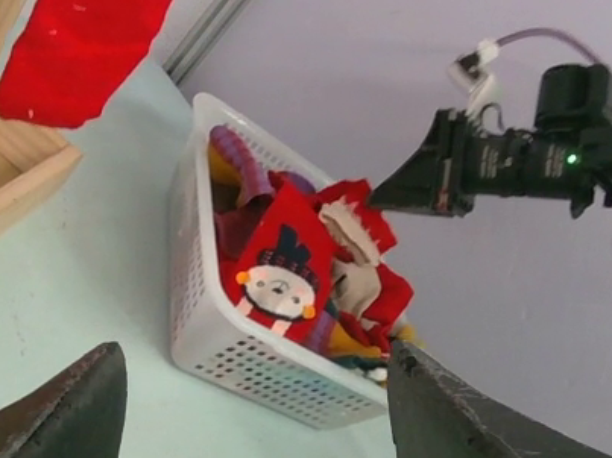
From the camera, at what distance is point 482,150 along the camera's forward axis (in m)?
0.63

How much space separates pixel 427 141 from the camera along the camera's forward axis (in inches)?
25.85

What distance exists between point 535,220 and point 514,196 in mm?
202

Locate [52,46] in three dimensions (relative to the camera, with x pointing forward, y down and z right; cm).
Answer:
(31.5, -8.8, -12.3)

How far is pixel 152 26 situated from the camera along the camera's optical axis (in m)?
0.35

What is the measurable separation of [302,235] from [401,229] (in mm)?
335

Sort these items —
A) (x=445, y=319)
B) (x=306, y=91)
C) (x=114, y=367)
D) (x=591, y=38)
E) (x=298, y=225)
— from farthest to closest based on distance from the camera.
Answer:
(x=306, y=91), (x=445, y=319), (x=591, y=38), (x=298, y=225), (x=114, y=367)

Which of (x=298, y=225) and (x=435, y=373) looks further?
(x=298, y=225)

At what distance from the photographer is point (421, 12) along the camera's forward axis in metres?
0.86

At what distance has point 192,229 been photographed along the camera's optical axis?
559mm

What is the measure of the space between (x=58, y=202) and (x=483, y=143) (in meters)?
0.40

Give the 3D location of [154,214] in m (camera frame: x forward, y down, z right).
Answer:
(0.681, -0.015, -0.160)

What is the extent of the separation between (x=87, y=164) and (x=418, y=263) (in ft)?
1.46

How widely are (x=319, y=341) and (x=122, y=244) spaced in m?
0.21

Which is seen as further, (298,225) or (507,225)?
(507,225)

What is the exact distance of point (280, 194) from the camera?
58.4cm

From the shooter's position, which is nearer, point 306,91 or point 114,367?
point 114,367

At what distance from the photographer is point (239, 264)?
0.54m

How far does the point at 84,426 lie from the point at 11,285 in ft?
1.33

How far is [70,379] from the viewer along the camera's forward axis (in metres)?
0.11

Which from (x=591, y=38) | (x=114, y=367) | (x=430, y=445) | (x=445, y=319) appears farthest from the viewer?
(x=445, y=319)

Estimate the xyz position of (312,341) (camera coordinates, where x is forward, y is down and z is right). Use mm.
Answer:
(559, 98, 5)

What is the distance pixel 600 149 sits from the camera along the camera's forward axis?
56.5cm
